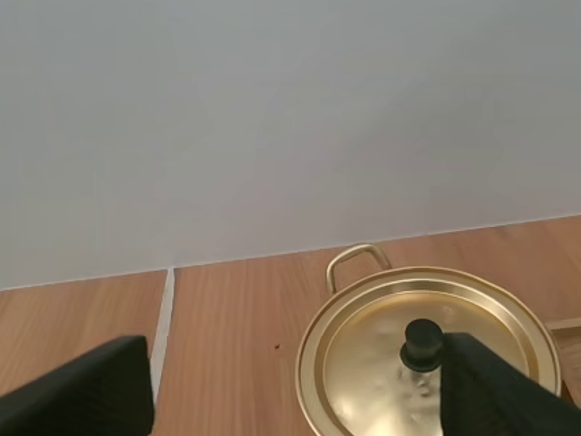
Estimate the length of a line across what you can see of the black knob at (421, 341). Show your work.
Actual span ~ 3.4 cm
Edges: (419, 371), (424, 319)
Span in the image = sqrt((424 - 419)**2 + (371 - 319)**2) = 52 px
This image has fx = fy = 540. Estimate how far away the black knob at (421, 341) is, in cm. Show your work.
Distance = focal length * actual span / span in the image = 540 * 3.4 / 52 = 35.3 cm
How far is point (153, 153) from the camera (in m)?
0.46
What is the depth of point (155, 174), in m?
0.47
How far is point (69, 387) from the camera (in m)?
0.09
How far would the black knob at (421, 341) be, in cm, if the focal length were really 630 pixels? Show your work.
Distance = focal length * actual span / span in the image = 630 * 3.4 / 52 = 41.2 cm
